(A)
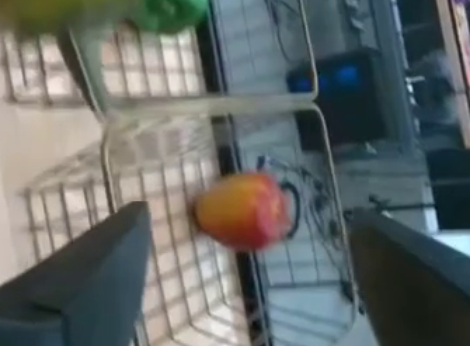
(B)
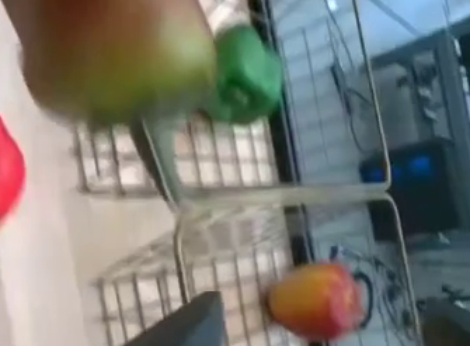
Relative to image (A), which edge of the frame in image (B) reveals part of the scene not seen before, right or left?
left
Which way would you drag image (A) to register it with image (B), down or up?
down
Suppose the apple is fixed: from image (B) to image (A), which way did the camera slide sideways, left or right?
right
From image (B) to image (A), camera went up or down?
down
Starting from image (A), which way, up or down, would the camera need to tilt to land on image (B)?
up
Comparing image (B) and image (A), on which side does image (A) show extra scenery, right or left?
right
